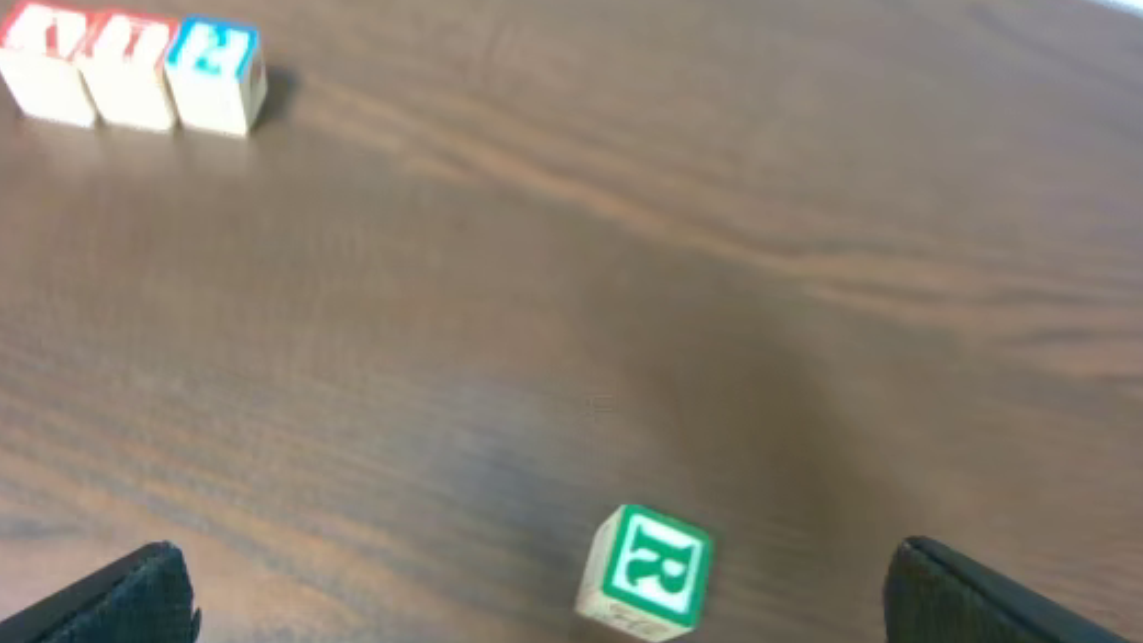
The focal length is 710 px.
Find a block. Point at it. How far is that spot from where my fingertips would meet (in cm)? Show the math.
Where the fingertips would meet: pixel (525, 596), depth ≈ 9.5 cm
Block: pixel (652, 554), depth ≈ 21.2 cm
Ahead = object depth - fingertip depth = 21.2 - 9.5 = 11.7 cm
Right of the fingertips ≈ 3.8 cm
Down from the fingertips ≈ 3.1 cm
Total distance = sqrt(ahead^2 + right^2 + down^2) = sqrt(11.7^2 + 3.8^2 + 3.1^2) = 12.7 cm
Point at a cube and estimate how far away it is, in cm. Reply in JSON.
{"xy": [42, 31], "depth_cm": 26.9}
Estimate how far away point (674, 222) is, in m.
0.321
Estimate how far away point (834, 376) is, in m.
0.295
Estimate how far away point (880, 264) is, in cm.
33.2
